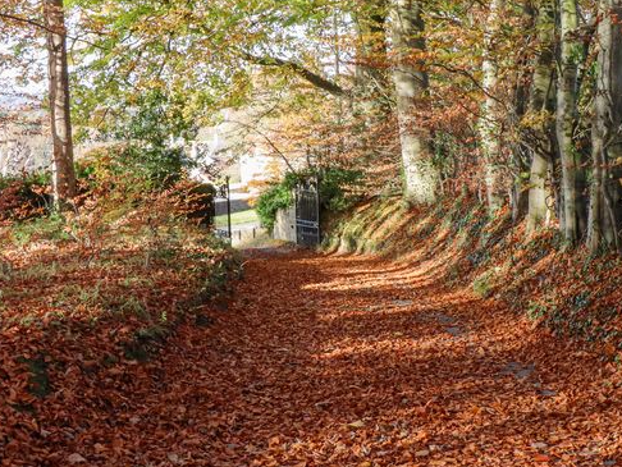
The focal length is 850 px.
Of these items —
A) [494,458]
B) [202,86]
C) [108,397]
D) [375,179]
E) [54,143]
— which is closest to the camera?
[494,458]

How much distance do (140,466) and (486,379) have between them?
11.9 ft

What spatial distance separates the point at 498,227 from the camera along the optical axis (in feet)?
48.5

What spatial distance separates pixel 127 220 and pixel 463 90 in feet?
20.3

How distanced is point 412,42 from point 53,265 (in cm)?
1068

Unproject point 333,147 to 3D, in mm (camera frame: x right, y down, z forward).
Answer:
(727, -2723, 26764)

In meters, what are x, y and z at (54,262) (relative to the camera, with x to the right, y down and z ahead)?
(-3.34, 0.37, 11.58)

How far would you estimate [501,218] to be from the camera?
1497 cm

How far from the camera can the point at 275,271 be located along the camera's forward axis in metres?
18.8

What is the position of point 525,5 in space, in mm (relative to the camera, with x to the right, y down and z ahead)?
(3173, -3381, 12160)

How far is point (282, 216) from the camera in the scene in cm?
2954

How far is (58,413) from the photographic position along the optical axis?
6320 mm

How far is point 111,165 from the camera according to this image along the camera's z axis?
17.5 m

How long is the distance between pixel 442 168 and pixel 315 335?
10.9 meters

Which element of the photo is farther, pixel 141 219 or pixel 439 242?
pixel 439 242

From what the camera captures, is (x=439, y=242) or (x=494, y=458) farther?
(x=439, y=242)

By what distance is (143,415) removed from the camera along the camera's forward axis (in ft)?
22.6

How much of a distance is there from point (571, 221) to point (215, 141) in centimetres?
6104

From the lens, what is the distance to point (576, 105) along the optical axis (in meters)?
10.8

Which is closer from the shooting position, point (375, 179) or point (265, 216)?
point (375, 179)

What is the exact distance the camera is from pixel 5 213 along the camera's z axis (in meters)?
16.5

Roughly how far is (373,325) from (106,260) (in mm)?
3780

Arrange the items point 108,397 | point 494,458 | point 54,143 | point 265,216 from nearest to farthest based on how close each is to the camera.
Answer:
1. point 494,458
2. point 108,397
3. point 54,143
4. point 265,216
